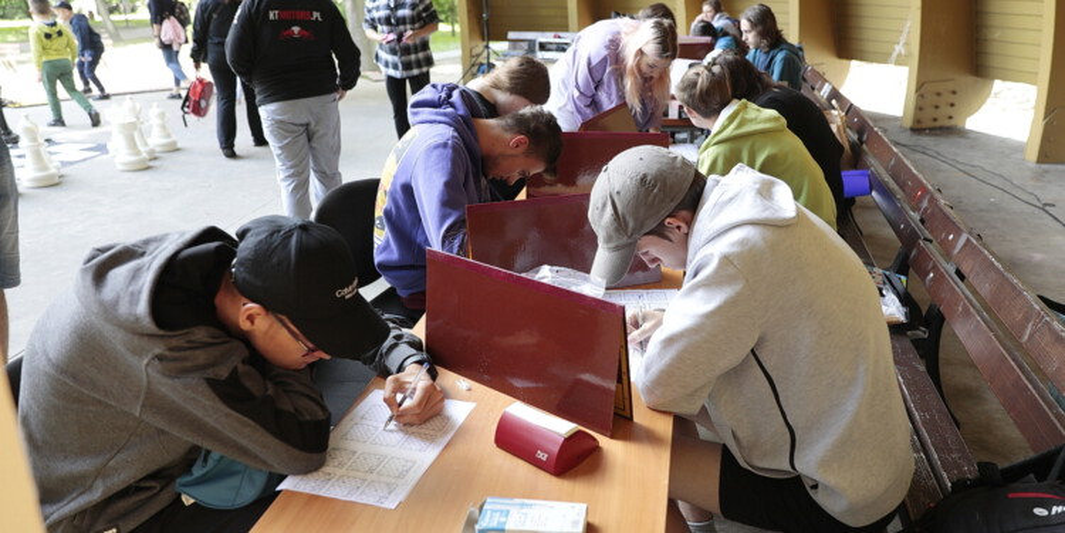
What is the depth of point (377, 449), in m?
1.473
